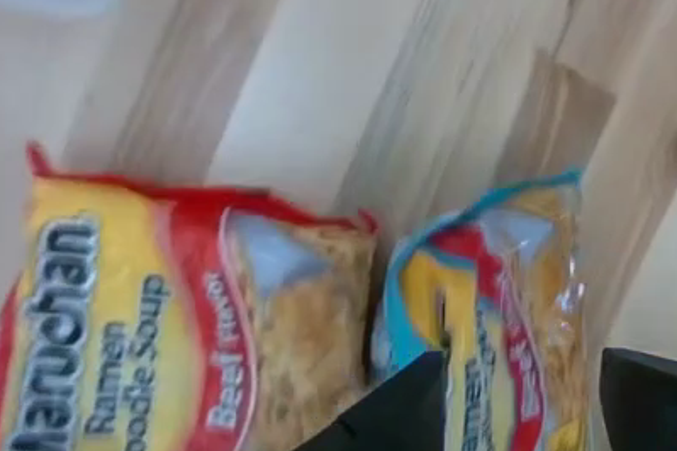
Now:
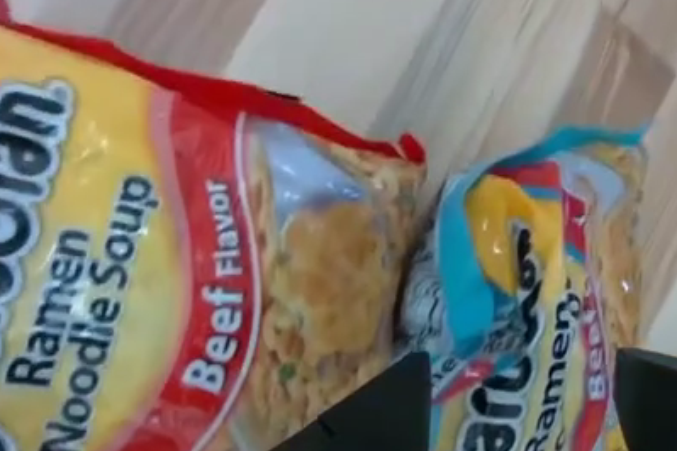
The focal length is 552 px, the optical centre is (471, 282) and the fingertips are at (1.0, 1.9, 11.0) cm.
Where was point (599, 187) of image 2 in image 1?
[523, 238]
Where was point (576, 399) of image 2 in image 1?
[503, 423]
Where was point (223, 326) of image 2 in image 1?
[231, 379]
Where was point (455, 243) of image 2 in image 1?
[396, 305]
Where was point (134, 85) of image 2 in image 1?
[142, 204]
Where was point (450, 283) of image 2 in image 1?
[397, 335]
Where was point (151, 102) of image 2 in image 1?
[155, 216]
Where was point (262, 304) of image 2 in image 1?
[257, 361]
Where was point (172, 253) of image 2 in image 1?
[185, 329]
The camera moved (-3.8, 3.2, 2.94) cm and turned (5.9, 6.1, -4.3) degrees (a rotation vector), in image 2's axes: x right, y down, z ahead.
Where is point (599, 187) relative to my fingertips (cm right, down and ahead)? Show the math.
Same point in image 1: (523, 238)
Lens distortion: small
Corrected for the turn = (523, 238) rotated by (-5.9, -6.1, 4.3) degrees = (465, 297)
Parallax in x = 465 - 599 = -134 px
Pixels from centre = 465 - 471 = -6 px
Depth = (focal length * move right - pixels from centre * move ahead) / parallax = (552 * (-3.8) - (-6) * 2.94) / (-134) = (-2097.6 - (-17.64)) / (-134) = -2079.96 / (-134) = 15.5 cm
Right of the camera = (x - centre x) * depth / focal length = (599 - 471) * 15.5 / 552 = 3.6 cm
Down from the camera = (y - centre y) * depth / focal length = (187 - 282) * 15.5 / 552 = -2.7 cm
From the fingertips = (right, down, depth) - fingertips = (3.6, -2.7, 15.5) - (1.0, 1.9, 11.0) = (2.6, -4.6, 4.5) cm
Would closing now pinch that exact spot? no
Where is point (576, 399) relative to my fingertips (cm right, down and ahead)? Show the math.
Same point in image 1: (503, 423)
Lens distortion: small
Corrected for the turn = (503, 423) rotated by (-5.9, -6.1, 4.3) degrees = (431, 485)
Parallax in x = 431 - 576 = -145 px
Pixels from centre = 431 - 471 = -40 px
Depth = (focal length * move right - pixels from centre * move ahead) / parallax = (552 * (-3.8) - (-40) * 2.94) / (-145) = (-2097.6 - (-117.6)) / (-145) = -1980 / (-145) = 13.7 cm
Right of the camera = (x - centre x) * depth / focal length = (576 - 471) * 13.7 / 552 = 2.6 cm
Down from the camera = (y - centre y) * depth / focal length = (399 - 282) * 13.7 / 552 = 2.9 cm
From the fingertips = (right, down, depth) - fingertips = (2.6, 2.9, 13.7) - (1.0, 1.9, 11.0) = (1.6, 1.0, 2.7) cm
Would closing now pinch that exact spot? no
